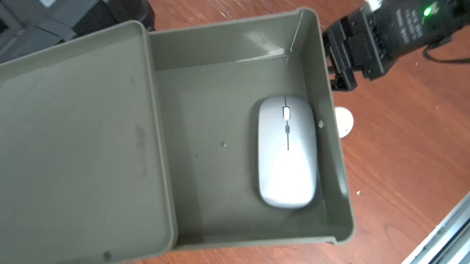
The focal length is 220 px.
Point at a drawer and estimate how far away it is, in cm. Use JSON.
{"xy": [236, 44], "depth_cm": 24.0}
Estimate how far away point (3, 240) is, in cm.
18.0
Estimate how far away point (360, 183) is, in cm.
35.9
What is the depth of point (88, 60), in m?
0.212
